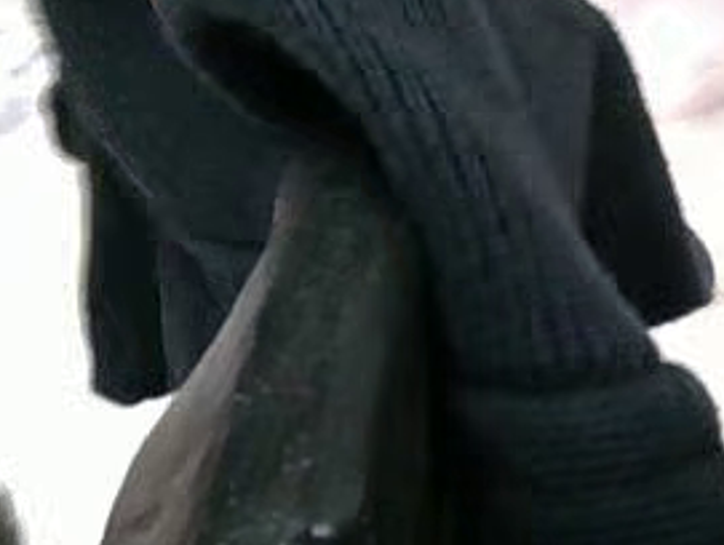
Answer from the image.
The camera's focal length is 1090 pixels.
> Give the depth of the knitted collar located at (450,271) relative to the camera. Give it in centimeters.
7.3
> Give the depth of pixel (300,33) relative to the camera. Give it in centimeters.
7.6
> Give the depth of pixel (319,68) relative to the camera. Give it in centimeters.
7.6
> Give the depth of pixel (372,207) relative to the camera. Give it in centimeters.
7.2
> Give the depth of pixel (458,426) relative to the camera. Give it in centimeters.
7.4
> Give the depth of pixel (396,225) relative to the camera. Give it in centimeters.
7.1
